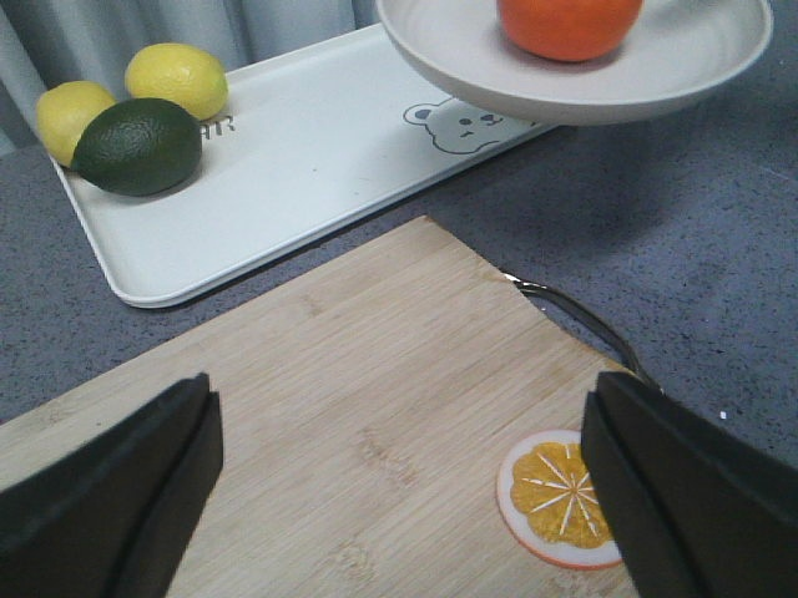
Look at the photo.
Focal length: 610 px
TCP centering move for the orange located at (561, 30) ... right: 0.084 m; up: 0.077 m
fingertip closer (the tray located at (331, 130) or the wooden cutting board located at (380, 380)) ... the wooden cutting board
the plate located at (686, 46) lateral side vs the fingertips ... right
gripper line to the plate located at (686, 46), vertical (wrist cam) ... up: 0.069 m
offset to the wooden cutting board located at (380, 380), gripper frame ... left: 0.007 m; down: 0.080 m; forward: 0.161 m
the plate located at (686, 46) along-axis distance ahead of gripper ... 0.251 m
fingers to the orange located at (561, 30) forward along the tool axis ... 0.232 m
